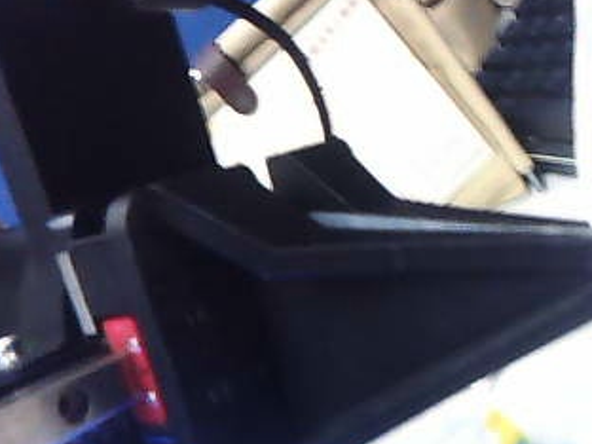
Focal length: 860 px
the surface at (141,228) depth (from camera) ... 151 millimetres.
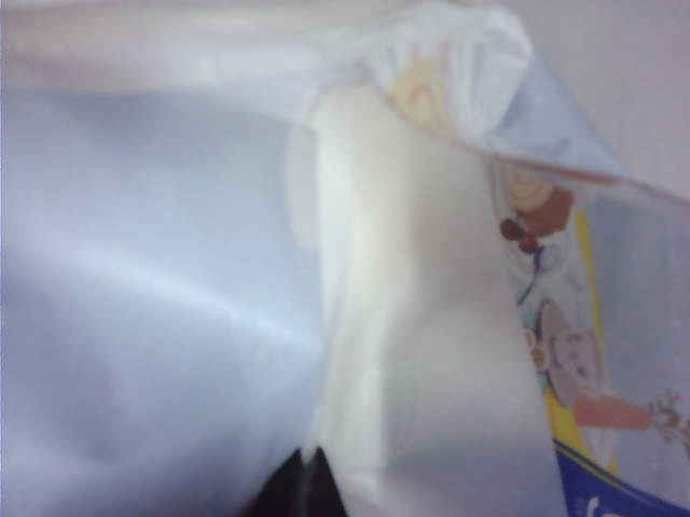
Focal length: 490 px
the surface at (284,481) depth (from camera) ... 83 millimetres.
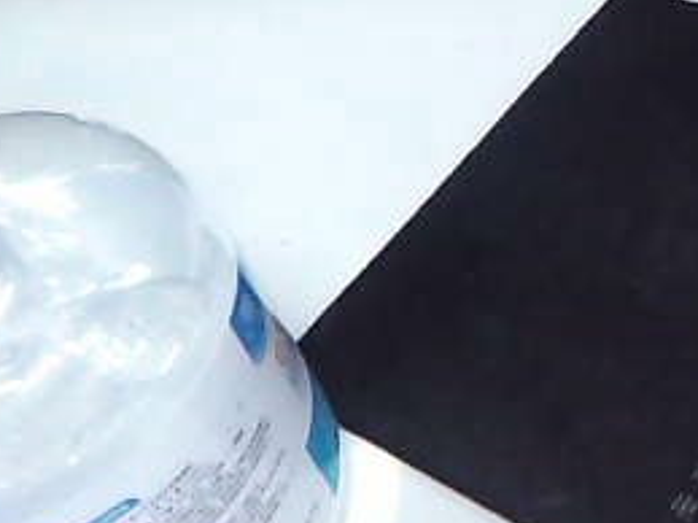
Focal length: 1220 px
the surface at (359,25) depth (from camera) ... 381 millimetres.
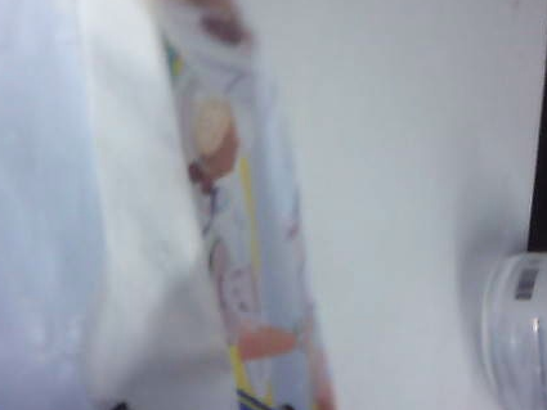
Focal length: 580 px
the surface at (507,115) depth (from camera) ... 318 millimetres.
